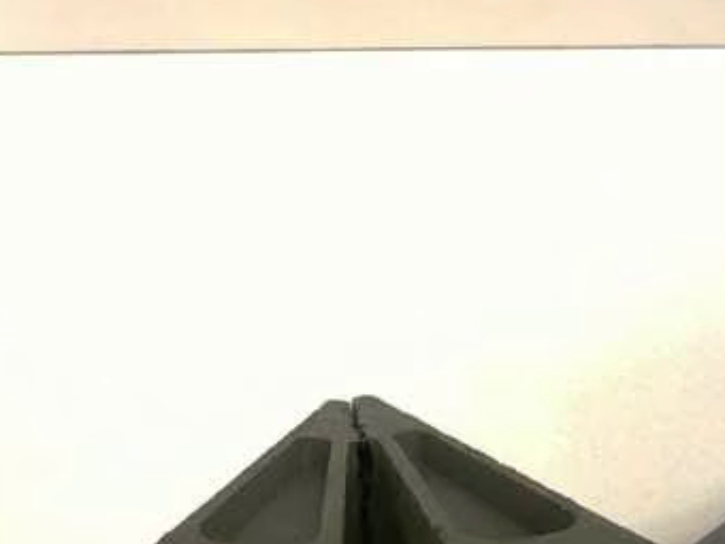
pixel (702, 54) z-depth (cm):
57
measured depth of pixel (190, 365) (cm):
40
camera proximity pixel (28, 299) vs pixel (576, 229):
pixel (28, 299)
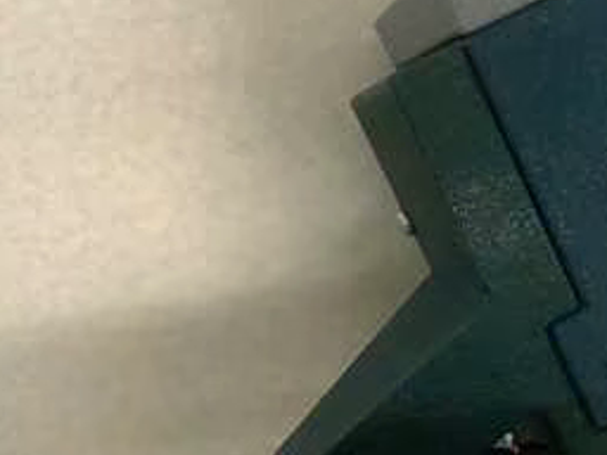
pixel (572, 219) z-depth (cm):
13
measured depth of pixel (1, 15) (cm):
20
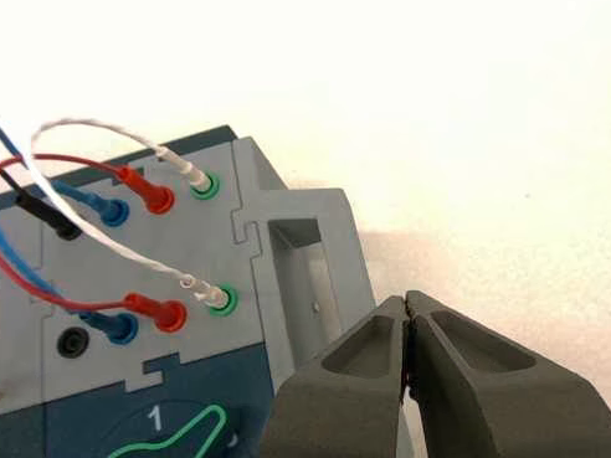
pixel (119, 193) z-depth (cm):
27
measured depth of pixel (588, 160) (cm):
30
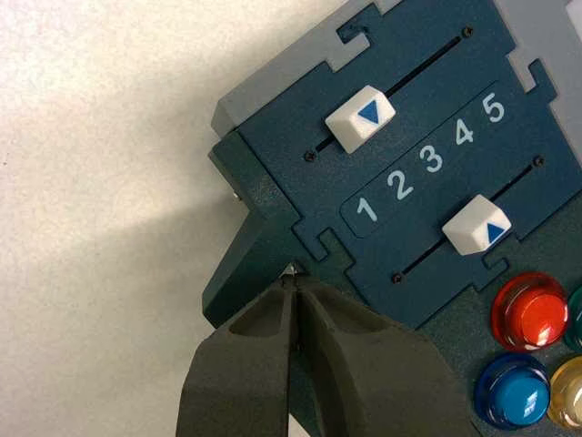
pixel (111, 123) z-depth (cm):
19
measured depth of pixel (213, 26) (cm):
20
